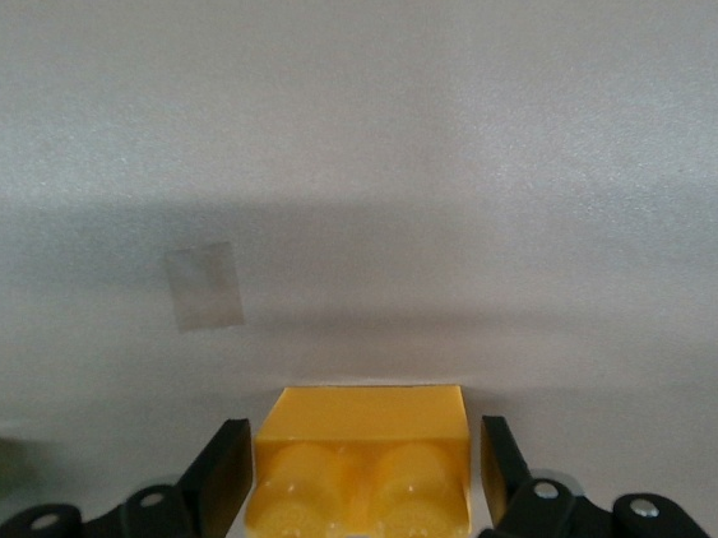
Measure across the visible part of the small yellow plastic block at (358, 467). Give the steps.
True size ≈ 6.0 cm
Edges: (255, 467), (468, 467)
Apparent size = 468 − 255 = 213 px
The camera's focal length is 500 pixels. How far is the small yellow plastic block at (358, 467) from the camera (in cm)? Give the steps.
Depth = focal length × true size / apparent size = 500 × 6.0 / 213 = 14.1 cm
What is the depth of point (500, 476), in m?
0.12
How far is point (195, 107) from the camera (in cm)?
16.4
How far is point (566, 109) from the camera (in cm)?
16.4
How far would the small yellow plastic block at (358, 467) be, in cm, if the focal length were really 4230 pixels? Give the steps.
Depth = focal length × true size / apparent size = 4230 × 6.0 / 213 = 119.2 cm
